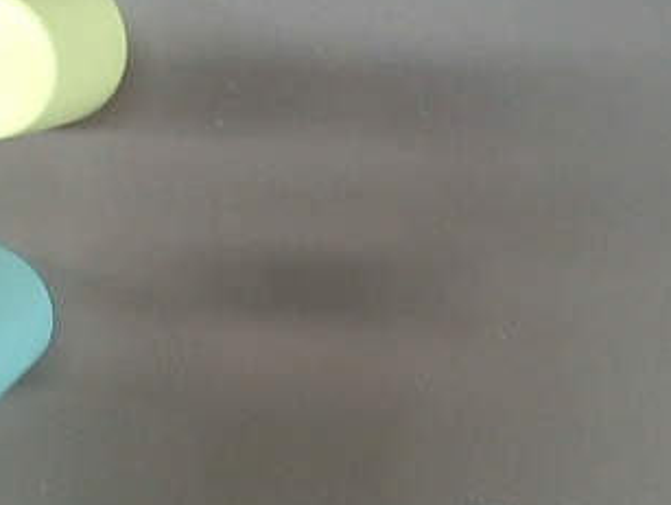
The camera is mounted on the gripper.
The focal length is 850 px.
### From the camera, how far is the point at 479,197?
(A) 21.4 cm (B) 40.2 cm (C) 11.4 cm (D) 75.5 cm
(B) 40.2 cm

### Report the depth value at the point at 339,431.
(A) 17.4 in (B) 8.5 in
(A) 17.4 in

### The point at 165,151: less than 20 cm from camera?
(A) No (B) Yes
(A) No

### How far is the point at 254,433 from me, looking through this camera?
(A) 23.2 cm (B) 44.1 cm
(B) 44.1 cm

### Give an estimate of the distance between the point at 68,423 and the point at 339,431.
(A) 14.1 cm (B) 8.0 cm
(A) 14.1 cm

